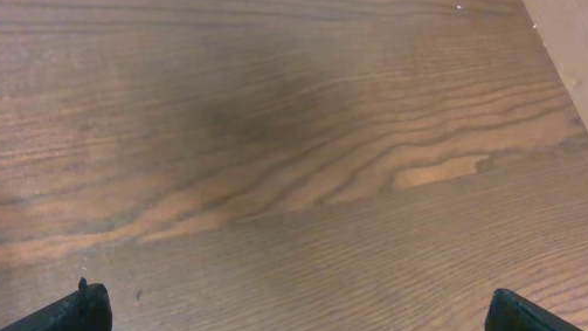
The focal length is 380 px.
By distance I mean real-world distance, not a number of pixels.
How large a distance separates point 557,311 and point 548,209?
0.102 m

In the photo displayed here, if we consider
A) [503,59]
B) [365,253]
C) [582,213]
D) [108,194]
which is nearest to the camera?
[108,194]

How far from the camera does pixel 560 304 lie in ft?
1.153

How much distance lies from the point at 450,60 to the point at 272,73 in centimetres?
21.0

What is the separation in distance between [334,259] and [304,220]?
0.041 m

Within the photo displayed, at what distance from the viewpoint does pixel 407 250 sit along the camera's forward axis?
33.3 centimetres

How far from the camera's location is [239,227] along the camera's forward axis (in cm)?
30.6

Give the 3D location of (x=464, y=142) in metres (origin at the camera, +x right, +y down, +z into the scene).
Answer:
(0.178, -0.024, 0.392)

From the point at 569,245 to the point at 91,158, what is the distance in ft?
1.498

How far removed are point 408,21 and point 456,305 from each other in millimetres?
308

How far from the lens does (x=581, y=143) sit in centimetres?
43.5

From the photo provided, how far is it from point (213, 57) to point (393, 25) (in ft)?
0.680

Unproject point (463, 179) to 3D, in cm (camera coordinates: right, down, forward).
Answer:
(16.9, 1.4, 37.6)

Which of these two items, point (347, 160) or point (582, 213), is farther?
point (582, 213)

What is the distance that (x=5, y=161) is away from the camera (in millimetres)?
282

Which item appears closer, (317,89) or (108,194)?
(108,194)

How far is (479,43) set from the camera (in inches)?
17.77

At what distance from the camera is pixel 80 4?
1.127 ft

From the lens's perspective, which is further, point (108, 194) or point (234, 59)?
point (234, 59)

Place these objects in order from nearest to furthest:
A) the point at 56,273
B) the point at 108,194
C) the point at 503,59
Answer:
1. the point at 56,273
2. the point at 108,194
3. the point at 503,59

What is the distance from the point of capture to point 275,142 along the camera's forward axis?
13.42 inches

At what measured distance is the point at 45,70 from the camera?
0.314 m

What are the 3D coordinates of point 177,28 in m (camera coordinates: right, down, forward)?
(-0.109, -0.127, 0.358)
